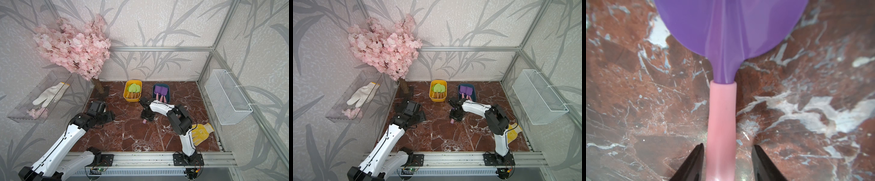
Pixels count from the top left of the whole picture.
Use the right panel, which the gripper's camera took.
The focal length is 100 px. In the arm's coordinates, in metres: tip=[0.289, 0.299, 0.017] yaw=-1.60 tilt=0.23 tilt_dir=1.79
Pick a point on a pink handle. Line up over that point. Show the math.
Pink handle: at (721, 117)
Where the gripper would land: (730, 139)
Offset right in the image ≈ -0.002 m
Offset up in the image ≈ 0.045 m
Image right, in the arm's axes = (cos(yaw), sin(yaw)) = (cos(-1.60), sin(-1.60)) = (-0.029, -1.000)
Image up, in the arm's axes = (-sin(yaw), cos(yaw)) = (1.000, -0.029)
Move = offset right × image right + offset up × image up = -0.002 × (-0.029, -1.000) + 0.045 × (1.000, -0.029) = (0.045, 0.001) m
Target = tip + move = (0.289, 0.299) + (0.045, 0.001) = (0.334, 0.300) m
Length of the move = √(0.045² + 0.001²) = 0.045 m
Already lined up (within 0.02 m)? 0.045 ≥ 0.02, so no
